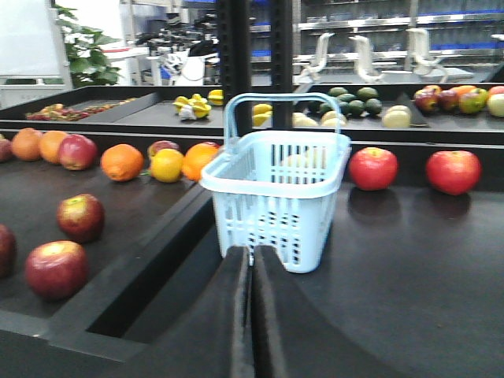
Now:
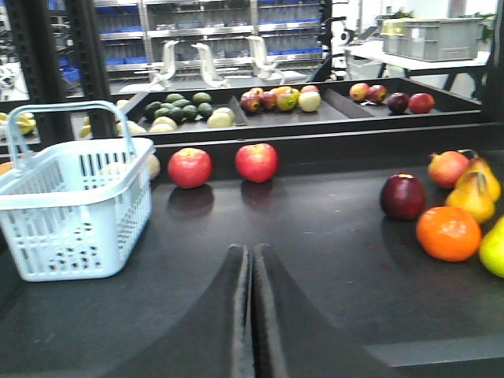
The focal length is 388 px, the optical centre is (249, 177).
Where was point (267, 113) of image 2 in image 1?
[444, 114]
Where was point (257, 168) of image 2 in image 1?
[456, 179]
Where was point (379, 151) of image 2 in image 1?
out of view
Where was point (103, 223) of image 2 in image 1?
[310, 219]
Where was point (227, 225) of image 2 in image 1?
[423, 240]
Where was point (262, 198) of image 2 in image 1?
[462, 214]
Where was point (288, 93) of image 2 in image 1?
[474, 93]
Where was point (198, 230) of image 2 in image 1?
[389, 240]
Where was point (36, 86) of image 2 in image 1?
[230, 74]
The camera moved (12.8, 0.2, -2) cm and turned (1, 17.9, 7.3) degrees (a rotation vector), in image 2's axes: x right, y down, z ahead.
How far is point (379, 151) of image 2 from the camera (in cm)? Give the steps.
Same point in image 1: out of view, so can't triangulate
Depth by eye: about 101.0 cm
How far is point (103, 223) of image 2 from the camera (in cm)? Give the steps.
Same point in image 1: (310, 219)
Lens distortion: small
Corrected for the turn = (310, 219) rotated by (-1, -17.9, -7.3) degrees = (193, 225)
Shift in x = 193 - 103 = 90 px
Pixels from centre = 193 - 249 = -56 px
Depth = (focal length * move right - pixels from centre * move ahead) / shift = (388 * 12.8 - (-56) * (-2)) / 90 = (4966.4 - 112) / 90 = 4854.4 / 90 = 53.9 cm
